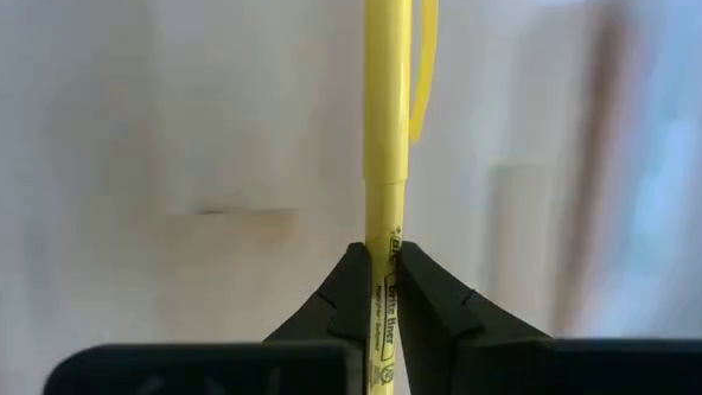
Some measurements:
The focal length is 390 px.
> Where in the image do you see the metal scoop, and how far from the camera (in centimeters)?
No metal scoop in this image.
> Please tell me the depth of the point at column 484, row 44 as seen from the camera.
About 16.2 centimeters.
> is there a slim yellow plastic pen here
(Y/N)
Y.
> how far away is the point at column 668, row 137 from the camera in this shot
About 21.2 centimeters.
